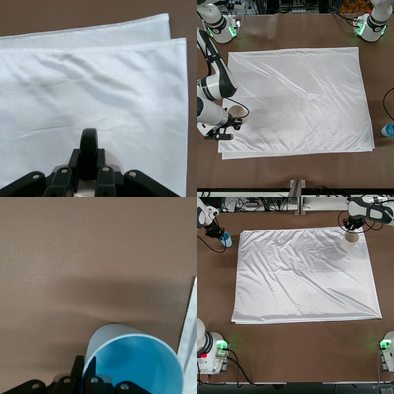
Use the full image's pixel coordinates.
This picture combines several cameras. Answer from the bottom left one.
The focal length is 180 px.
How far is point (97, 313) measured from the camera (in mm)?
206

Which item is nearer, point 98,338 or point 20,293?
point 98,338

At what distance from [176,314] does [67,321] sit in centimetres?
12.5

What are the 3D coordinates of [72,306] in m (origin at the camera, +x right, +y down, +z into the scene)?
(-0.029, 0.012, 0.204)

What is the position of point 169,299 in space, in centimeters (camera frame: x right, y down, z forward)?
(8.1, 0.5, 20.8)

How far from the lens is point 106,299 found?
0.673 feet

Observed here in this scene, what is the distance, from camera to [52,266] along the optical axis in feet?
0.656

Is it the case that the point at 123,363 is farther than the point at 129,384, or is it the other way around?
the point at 123,363

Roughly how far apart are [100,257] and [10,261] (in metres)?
0.099

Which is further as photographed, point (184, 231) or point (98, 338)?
point (184, 231)

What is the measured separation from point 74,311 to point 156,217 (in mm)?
136

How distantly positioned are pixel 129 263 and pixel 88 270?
46 millimetres

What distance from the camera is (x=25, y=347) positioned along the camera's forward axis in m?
0.205

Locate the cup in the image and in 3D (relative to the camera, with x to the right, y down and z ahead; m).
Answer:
[132, 369], at (0.038, 0.081, 0.196)

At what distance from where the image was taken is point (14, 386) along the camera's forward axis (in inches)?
8.17

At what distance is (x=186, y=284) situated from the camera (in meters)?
0.208

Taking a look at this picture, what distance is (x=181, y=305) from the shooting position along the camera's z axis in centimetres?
20.9

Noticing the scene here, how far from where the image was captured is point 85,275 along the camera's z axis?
0.664 ft
